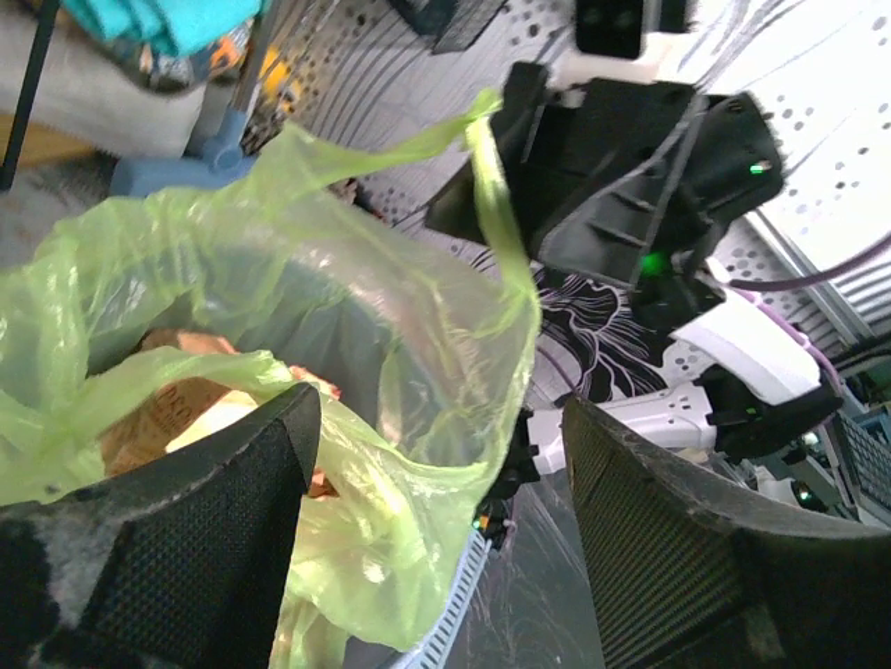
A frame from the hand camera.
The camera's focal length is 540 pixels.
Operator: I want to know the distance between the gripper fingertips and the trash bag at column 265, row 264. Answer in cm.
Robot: 20.4 cm.
